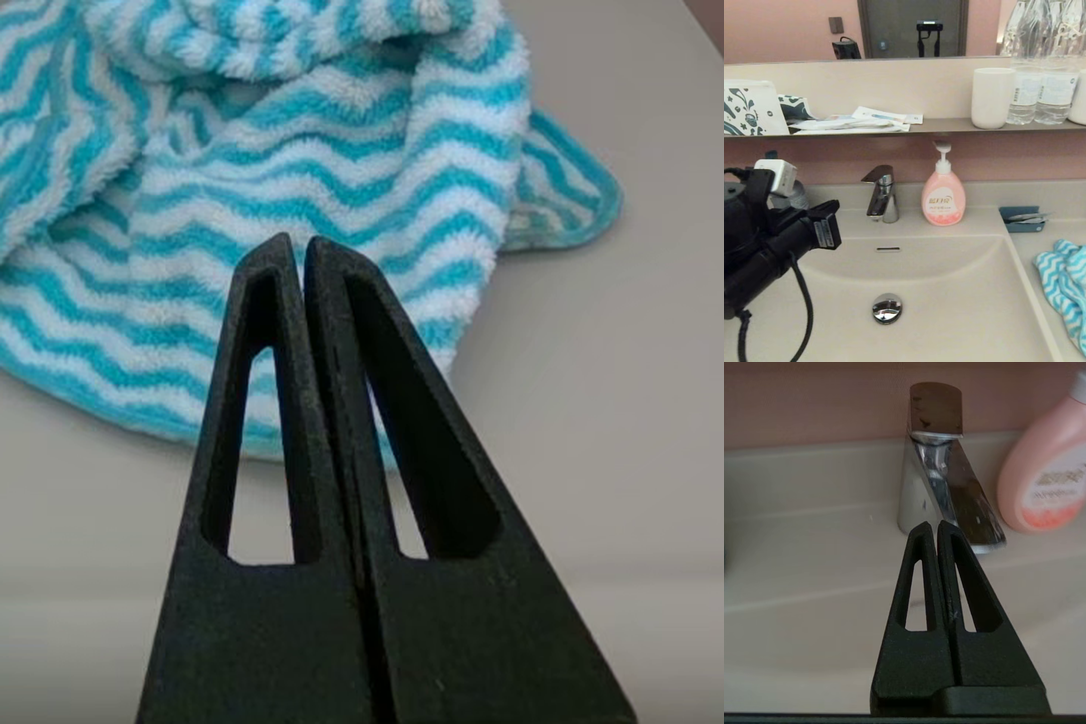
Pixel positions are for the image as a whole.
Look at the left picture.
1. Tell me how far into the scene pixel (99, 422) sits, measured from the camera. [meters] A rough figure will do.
0.29 meters
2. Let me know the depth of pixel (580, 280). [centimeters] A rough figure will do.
34 centimeters
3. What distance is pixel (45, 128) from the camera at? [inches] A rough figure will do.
13 inches
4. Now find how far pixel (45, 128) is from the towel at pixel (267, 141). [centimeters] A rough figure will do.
8 centimeters
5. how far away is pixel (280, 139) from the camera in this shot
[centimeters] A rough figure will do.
32 centimeters
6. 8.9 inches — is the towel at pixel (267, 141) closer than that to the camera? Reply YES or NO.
NO
